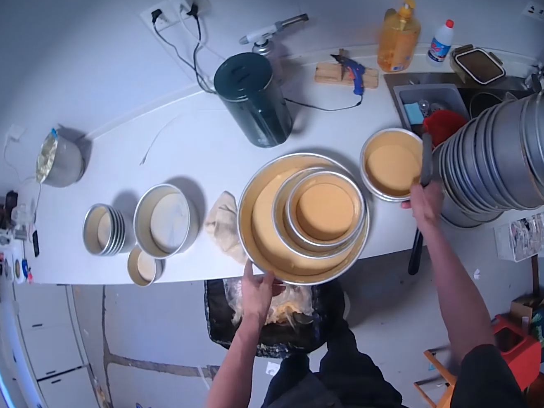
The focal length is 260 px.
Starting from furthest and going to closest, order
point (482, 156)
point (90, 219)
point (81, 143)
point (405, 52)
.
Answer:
point (81, 143) > point (90, 219) > point (405, 52) > point (482, 156)

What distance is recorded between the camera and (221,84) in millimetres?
514

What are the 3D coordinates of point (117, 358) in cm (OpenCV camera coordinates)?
(-132.9, 126.3, 154.1)

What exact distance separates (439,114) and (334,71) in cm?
38.3

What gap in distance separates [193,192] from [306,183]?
0.357m

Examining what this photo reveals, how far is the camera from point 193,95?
83.0 cm

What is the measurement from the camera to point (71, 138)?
0.795m

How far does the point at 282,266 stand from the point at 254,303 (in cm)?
18.2

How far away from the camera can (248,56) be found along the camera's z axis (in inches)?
19.66

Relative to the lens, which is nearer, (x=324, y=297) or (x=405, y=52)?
(x=405, y=52)

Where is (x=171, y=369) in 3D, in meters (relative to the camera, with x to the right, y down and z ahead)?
(-0.767, 1.192, 1.466)

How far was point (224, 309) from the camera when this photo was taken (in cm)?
102.1

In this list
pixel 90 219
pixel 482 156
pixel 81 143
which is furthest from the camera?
pixel 81 143

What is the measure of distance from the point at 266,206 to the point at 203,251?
250 millimetres

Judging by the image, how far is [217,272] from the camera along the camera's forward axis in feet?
2.620

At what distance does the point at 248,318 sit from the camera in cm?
46.0

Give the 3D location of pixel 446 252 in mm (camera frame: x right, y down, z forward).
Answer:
(296, 83, 355)

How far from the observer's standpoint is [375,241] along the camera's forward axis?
62.7 cm

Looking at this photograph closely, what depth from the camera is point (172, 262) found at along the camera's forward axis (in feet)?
2.452

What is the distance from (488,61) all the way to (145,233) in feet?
4.340

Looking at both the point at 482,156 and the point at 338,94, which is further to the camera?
the point at 338,94

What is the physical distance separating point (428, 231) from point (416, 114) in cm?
48.3
